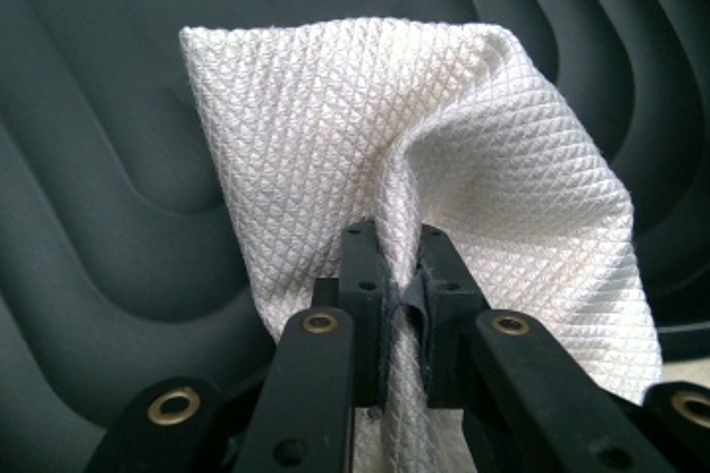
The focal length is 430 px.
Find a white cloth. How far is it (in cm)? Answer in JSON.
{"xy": [393, 123], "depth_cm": 12.1}
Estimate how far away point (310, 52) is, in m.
0.116
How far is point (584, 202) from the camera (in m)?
0.122
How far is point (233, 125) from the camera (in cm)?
11.6
